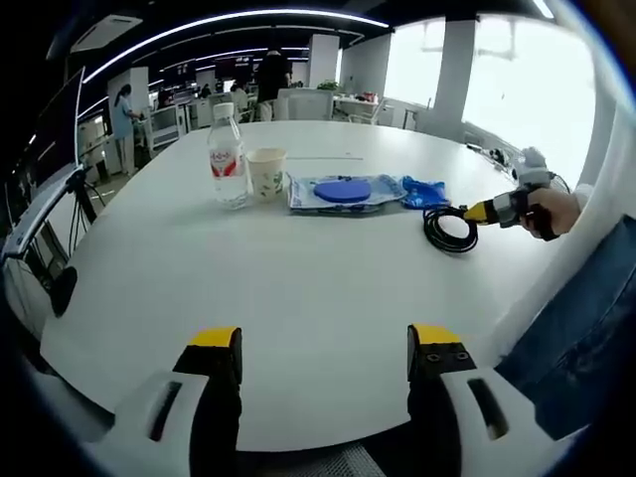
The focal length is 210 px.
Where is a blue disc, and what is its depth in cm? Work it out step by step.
Position in the image: (339, 191)
Opposite edges: (315, 193), (371, 190)
Span in pixels = sqrt((371 - 315)^2 + (193 - 190)^2) = 56 px
True span: about 10.5 cm
Distance from the camera = focal length * true span / span in pixels = 210 * 10.5 / 56 = 39.4 cm
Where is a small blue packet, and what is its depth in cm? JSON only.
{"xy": [424, 196], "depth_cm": 41.4}
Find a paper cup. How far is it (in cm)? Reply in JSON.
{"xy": [270, 171], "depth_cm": 31.4}
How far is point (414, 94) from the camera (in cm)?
282.1
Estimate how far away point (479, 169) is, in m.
0.738
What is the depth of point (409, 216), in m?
0.363
